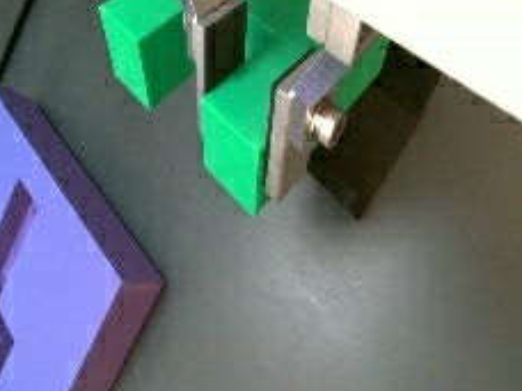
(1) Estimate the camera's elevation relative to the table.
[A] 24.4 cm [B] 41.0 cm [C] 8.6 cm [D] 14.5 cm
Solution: [A]
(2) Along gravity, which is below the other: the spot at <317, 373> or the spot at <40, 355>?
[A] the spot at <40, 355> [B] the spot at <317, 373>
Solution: [B]
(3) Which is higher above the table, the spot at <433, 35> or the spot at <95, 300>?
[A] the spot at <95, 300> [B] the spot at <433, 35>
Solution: [B]
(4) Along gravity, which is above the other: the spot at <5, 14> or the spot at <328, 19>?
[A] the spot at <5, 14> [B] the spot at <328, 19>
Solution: [B]
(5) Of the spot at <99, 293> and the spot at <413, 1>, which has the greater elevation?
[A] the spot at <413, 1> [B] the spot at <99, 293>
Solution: [A]
